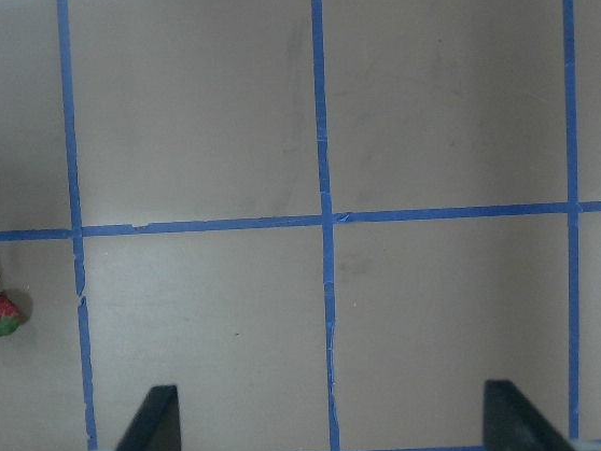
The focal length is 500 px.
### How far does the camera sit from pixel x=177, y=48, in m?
Relative to the camera, pixel x=177, y=48 sits at a depth of 0.469 m.

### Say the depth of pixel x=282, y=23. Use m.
Looking through the camera, pixel x=282, y=23 is about 0.468 m away.

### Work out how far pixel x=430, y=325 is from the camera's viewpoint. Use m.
Pixel x=430, y=325 sits 0.495 m from the camera.

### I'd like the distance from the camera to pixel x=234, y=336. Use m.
Pixel x=234, y=336 is at a depth of 0.494 m.

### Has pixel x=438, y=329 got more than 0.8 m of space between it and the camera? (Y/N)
N

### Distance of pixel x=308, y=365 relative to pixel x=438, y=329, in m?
The actual distance between pixel x=438, y=329 and pixel x=308, y=365 is close to 0.133 m.

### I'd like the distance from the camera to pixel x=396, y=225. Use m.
The range from the camera to pixel x=396, y=225 is 0.486 m.

